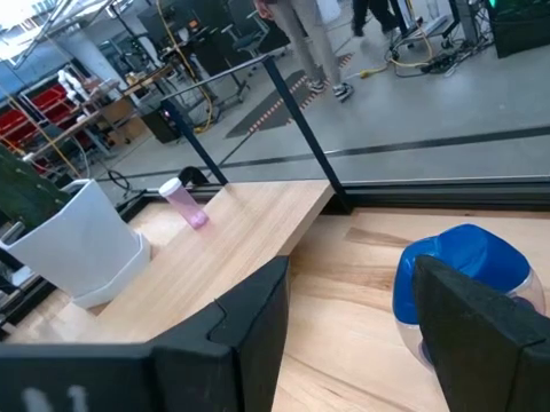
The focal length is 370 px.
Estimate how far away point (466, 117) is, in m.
1.999
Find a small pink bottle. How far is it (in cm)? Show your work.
Location: (172, 190)
Opposite edges: (166, 183), (206, 223)
Span in pixels = sqrt((206 - 166)^2 + (223 - 183)^2) = 57 px
True span: about 6.6 cm
Depth = focal length * true span / span in pixels = 370 * 6.6 / 57 = 42.8 cm
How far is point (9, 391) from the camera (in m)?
0.037
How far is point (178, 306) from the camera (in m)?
0.340
